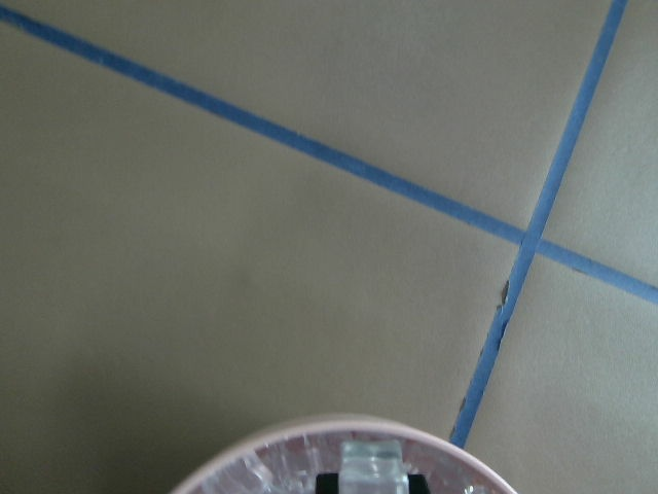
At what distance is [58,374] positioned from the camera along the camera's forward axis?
0.28 meters

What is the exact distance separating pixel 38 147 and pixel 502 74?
0.29 meters

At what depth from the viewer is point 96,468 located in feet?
0.91

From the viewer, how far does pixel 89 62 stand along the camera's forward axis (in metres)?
0.29

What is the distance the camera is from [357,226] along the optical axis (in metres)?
0.30

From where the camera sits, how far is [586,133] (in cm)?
31.2

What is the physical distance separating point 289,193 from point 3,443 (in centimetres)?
22.1

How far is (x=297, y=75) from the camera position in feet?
0.98

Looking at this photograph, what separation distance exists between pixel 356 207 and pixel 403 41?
11.1 centimetres

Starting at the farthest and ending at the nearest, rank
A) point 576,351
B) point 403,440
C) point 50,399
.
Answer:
1. point 576,351
2. point 50,399
3. point 403,440

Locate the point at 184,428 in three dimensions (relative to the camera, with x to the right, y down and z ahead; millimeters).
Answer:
(-87, 109, 282)

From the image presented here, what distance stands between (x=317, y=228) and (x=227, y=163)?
6.8 centimetres

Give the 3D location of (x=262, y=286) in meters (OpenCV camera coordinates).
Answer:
(-0.041, 0.025, 0.291)

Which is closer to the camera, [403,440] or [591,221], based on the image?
[403,440]

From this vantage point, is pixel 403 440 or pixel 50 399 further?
pixel 50 399

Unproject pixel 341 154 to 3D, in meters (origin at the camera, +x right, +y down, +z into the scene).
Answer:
(0.007, -0.057, 0.298)

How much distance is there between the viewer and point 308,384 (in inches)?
11.40

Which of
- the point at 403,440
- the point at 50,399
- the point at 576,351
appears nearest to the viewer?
the point at 403,440

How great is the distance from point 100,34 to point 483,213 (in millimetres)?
263

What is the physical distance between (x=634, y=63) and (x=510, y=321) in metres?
0.19

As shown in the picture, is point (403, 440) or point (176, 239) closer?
point (403, 440)

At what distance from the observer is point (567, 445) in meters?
0.30

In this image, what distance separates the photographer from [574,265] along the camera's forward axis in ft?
1.01
